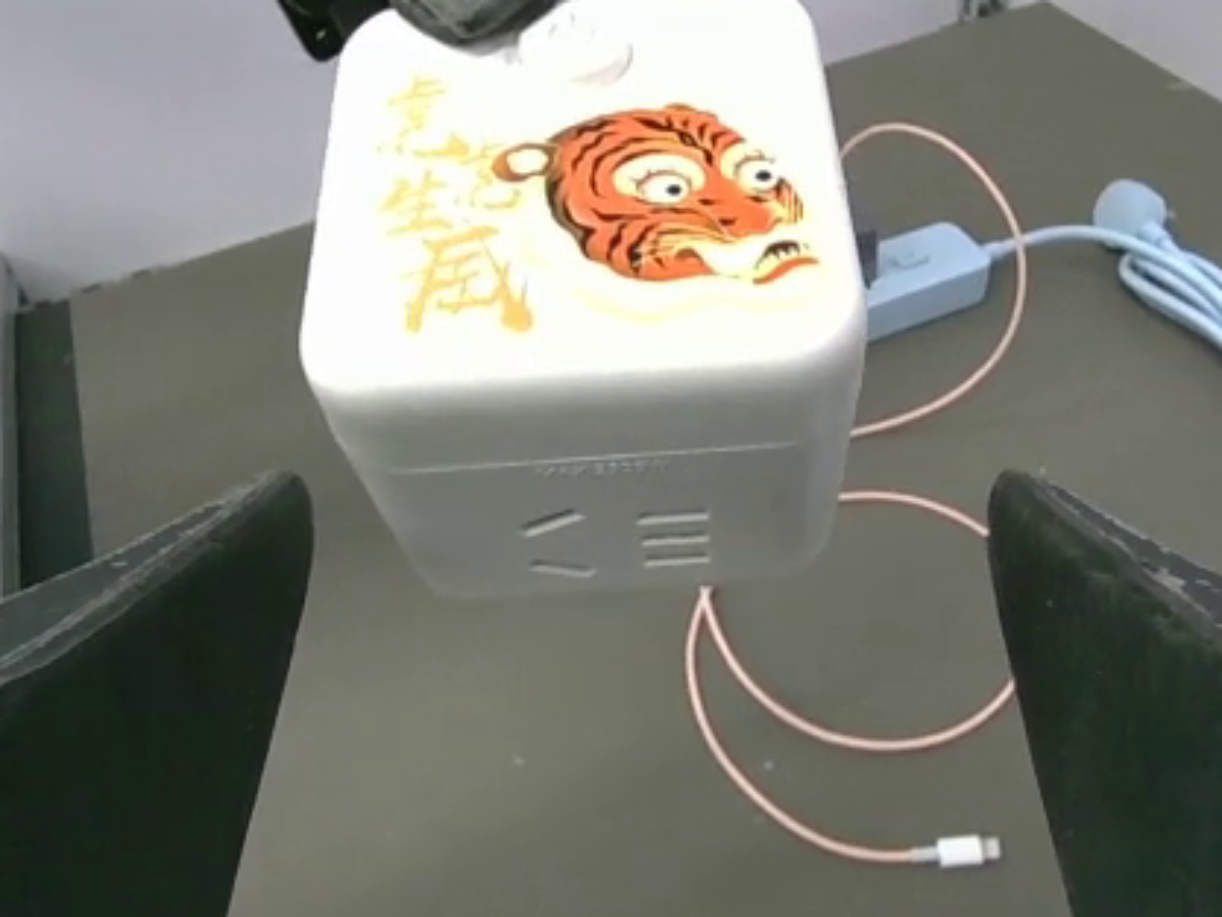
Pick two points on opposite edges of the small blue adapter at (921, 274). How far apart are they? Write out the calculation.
Real size ≈ 4.5 cm
Edge pixels: (908, 236), (936, 316)
Size in pixels = √((936 − 908)² + (316 − 236)²) = 85 px
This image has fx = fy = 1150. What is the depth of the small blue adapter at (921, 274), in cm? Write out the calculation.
Distance = focal length × real size / size in pixels = 1150 × 4.5 / 85 = 60.9 cm
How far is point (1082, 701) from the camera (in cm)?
11.8
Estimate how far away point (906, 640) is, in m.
0.46
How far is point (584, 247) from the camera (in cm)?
11.4
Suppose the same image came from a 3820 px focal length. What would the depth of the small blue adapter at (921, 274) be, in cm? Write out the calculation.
Distance = focal length × real size / size in pixels = 3820 × 4.5 / 85 = 202.2 cm
